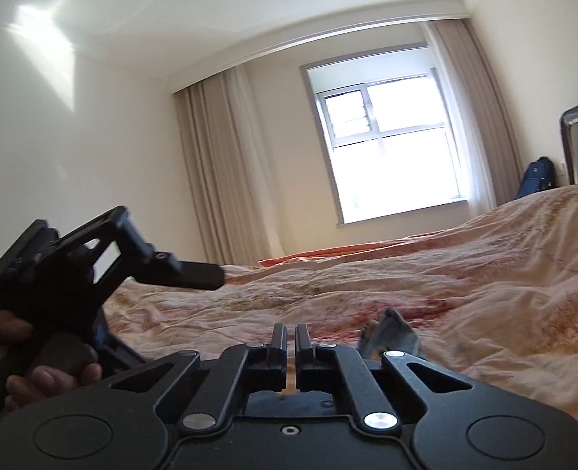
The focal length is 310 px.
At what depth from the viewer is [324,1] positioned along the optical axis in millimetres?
2165

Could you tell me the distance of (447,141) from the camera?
3.115m

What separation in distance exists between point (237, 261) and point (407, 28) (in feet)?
9.572

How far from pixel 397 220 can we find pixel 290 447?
9.196 feet

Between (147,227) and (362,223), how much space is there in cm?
183.5

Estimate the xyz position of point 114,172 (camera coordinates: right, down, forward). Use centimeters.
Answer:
(-127.4, -48.1, 199.6)

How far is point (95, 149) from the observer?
1.813 metres

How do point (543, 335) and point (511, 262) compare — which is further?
point (511, 262)

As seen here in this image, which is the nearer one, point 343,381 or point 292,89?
point 343,381

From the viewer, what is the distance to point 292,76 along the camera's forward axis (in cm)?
280.6

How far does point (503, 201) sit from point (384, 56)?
6.006 feet

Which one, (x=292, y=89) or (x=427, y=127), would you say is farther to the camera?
(x=427, y=127)

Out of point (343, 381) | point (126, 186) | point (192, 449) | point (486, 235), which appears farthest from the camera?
point (126, 186)

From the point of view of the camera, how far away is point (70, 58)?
1557mm

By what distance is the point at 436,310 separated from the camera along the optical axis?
12.20 inches

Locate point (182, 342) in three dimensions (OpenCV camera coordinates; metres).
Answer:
(-0.146, 0.145, 0.388)

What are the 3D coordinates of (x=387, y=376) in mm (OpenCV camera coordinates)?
(28, 40, 79)

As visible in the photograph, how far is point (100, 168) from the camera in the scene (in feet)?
6.065

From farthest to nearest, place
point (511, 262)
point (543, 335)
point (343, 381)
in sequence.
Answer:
point (511, 262)
point (543, 335)
point (343, 381)

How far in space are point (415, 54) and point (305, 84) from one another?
1242mm

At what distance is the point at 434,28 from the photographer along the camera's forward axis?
226.9 cm

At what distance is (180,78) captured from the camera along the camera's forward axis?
2825 mm

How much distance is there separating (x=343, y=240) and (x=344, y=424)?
9.144 ft
